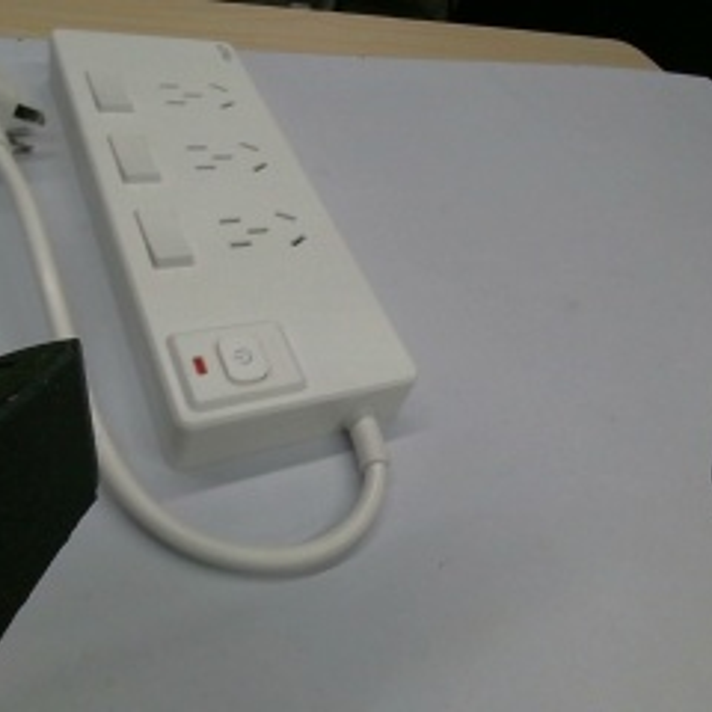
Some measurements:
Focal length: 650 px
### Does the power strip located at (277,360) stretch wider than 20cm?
no

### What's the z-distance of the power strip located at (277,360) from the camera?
20.6cm from the camera.

